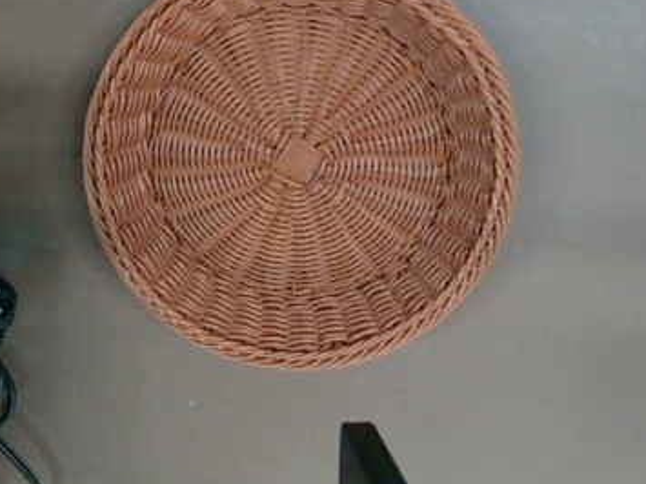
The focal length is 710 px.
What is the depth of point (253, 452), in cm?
59.6
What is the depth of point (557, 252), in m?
0.532
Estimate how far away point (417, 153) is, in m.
0.508
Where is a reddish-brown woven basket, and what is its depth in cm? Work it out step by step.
Pixel: (299, 148)
Endpoints: (84, 158), (515, 158)
Apparent size = 515 − 84 = 431 px
Actual size ≈ 28.9 cm
Depth = focal length × actual size / apparent size = 710 × 28.9 / 431 = 47.6 cm
